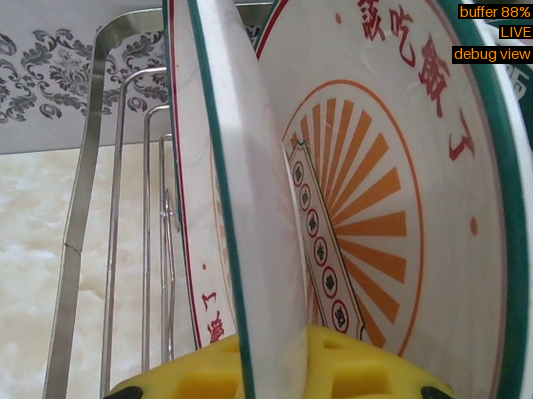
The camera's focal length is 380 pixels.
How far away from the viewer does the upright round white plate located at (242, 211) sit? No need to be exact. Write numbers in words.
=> Fifty-four millimetres
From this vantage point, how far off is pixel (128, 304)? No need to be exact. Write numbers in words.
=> Two hundred forty-three millimetres
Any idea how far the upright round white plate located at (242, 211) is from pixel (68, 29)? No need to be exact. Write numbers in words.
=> Two hundred eight millimetres
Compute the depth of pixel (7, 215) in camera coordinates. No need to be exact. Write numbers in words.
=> Two hundred sixty-eight millimetres
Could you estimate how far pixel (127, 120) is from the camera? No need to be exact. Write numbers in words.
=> Two hundred seventy-three millimetres
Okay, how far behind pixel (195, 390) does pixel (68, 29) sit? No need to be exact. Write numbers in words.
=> One hundred thirty-six millimetres
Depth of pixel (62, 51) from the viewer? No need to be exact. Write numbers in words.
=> Two hundred sixteen millimetres
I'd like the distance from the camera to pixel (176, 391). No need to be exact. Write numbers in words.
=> Sixty-three millimetres
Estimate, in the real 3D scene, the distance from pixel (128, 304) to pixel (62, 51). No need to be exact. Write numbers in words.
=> One hundred sixty-one millimetres
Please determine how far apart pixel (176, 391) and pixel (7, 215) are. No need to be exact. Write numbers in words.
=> Two hundred sixty-nine millimetres
